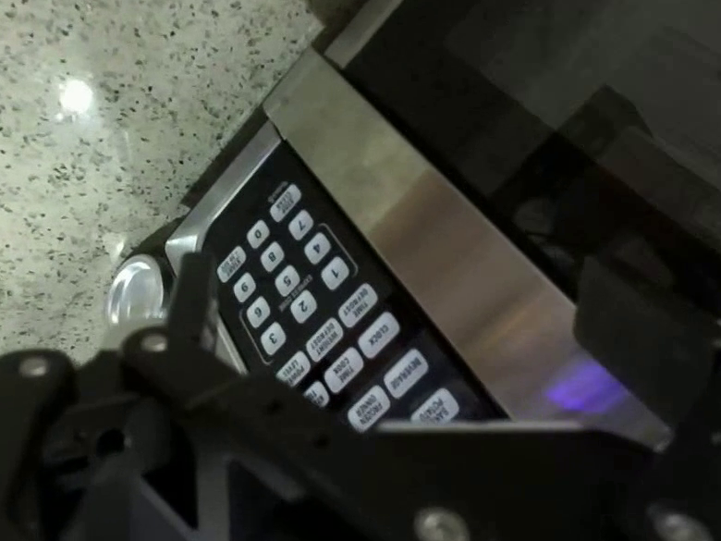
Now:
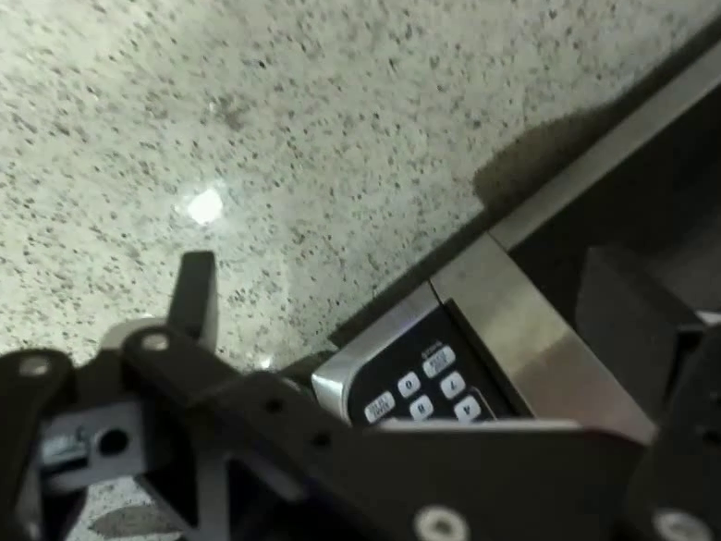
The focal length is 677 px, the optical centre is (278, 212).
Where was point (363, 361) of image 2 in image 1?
[213, 217]
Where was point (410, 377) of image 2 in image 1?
[259, 226]
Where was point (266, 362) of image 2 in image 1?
[120, 243]
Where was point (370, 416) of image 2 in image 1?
[223, 276]
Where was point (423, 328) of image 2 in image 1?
[267, 171]
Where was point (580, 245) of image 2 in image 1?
[424, 49]
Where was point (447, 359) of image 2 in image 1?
[294, 198]
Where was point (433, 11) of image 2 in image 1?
out of view
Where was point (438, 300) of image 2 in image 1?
[280, 137]
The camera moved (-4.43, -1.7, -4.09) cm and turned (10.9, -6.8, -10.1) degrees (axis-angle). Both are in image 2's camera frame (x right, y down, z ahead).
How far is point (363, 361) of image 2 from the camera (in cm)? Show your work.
Match in image 1: (213, 217)
Lens distortion: small
With the camera's turn undone = (213, 217) rotated by (-10.9, 6.8, 10.1) degrees = (282, 342)
Disparity in x = 282 - 363 = -81 px
Pixels from centre = 282 - 278 = 4 px
Depth = (focal length * move right - pixels from centre * move ahead) / disparity = (677 * (-4.43) - 4 * (-4.09)) / (-81) = (-2999.11 - (-16.36)) / (-81) = -2982.75 / (-81) = 36.8 cm
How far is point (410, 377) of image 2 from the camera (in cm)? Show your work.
Match in image 1: (259, 226)
Lens distortion: small
With the camera's turn undone = (259, 226) rotated by (-10.9, 6.8, 10.1) degrees = (326, 360)
Disparity in x = 326 - 410 = -84 px
Pixels from centre = 326 - 278 = 48 px
Depth = (focal length * move right - pixels from centre * move ahead) / disparity = (677 * (-4.43) - 48 * (-4.09)) / (-84) = (-2999.11 - (-196.32)) / (-84) = -2802.79 / (-84) = 33.4 cm
